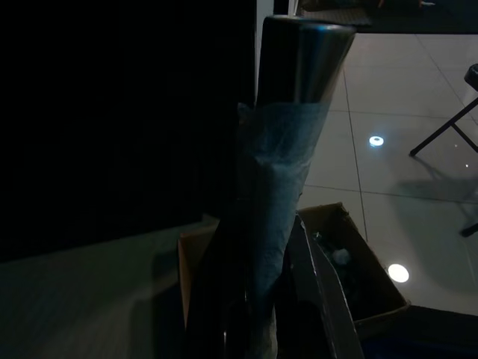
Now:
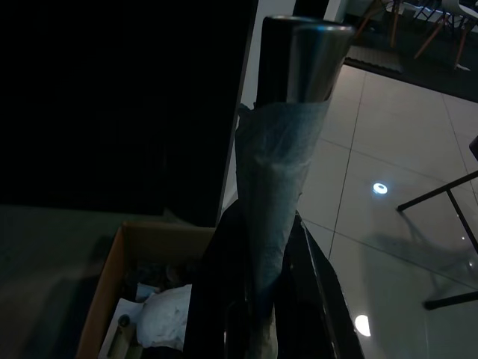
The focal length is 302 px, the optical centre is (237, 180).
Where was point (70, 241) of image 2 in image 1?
[129, 267]
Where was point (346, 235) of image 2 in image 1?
[372, 191]
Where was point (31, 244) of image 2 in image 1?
[95, 279]
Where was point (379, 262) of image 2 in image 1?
[409, 207]
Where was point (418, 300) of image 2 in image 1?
[454, 231]
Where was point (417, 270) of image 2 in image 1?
[445, 204]
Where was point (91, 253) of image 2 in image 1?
[152, 272]
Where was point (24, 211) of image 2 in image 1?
[77, 251]
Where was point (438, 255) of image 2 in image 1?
[459, 186]
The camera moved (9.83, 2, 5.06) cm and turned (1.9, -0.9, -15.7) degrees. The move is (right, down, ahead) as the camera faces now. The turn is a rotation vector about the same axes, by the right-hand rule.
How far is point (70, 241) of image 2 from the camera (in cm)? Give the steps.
In image 1: (129, 267)
Lens distortion: small
Corrected for the turn = (129, 267) rotated by (-1.9, 0.9, 15.7) degrees = (113, 245)
Parallax in x = 113 − 70 = 43 px
Pixels from centre = 113 − 237 = -124 px
Depth = (focal length × move right − pixels from centre × move ahead) / parallax = (302 × 9.83 − (-124) × 5.06) / 43 = (2968.66 − (-627.44)) / 43 = 3596.1 / 43 = 83.6 cm
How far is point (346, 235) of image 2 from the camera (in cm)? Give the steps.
In image 1: (372, 191)
Lens distortion: small
Corrected for the turn = (372, 191) rotated by (-1.9, 0.9, 15.7) degrees = (369, 238)
Parallax in x = 369 − 346 = 23 px
Pixels from centre = 369 − 237 = 132 px
Depth = (focal length × move right − pixels from centre × move ahead) / parallax = (302 × 9.83 − 132 × 5.06) / 23 = (2968.66 − 667.92) / 23 = 2300.74 / 23 = 100.0 cm
